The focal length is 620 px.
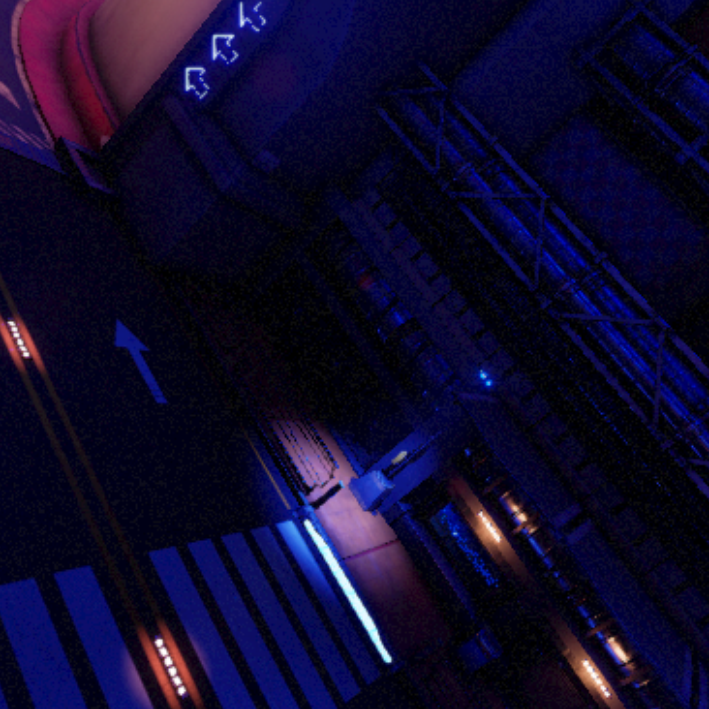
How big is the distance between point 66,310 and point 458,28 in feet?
48.8

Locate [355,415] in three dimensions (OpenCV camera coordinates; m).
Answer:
(0.12, 2.22, 22.35)

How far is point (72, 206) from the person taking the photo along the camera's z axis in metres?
20.3

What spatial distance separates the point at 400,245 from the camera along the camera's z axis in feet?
70.9

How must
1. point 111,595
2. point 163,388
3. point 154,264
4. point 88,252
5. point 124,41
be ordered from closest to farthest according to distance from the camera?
1. point 111,595
2. point 163,388
3. point 88,252
4. point 154,264
5. point 124,41

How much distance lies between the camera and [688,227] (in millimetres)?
20094

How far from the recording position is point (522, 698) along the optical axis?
18.4 m

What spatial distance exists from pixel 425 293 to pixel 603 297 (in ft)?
19.2

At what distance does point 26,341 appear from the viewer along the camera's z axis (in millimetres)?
14514

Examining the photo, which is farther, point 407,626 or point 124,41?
point 124,41

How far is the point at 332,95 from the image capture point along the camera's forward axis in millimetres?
19857

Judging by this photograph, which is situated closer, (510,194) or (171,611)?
(171,611)

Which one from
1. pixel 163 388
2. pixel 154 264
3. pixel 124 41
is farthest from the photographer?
pixel 124 41

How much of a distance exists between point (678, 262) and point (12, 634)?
68.1ft

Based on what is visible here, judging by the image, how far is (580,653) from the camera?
1704 centimetres

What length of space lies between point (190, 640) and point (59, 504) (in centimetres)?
357

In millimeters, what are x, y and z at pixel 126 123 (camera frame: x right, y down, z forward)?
(-7873, -8091, 22733)

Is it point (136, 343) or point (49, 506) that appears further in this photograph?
point (136, 343)

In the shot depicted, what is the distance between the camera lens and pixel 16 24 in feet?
89.9

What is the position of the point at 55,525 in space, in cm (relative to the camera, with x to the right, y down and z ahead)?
(-538, 313, 1169)

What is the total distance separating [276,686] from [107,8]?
28.6 meters

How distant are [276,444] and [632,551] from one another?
10743mm

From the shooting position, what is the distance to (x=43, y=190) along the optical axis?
19.6 metres
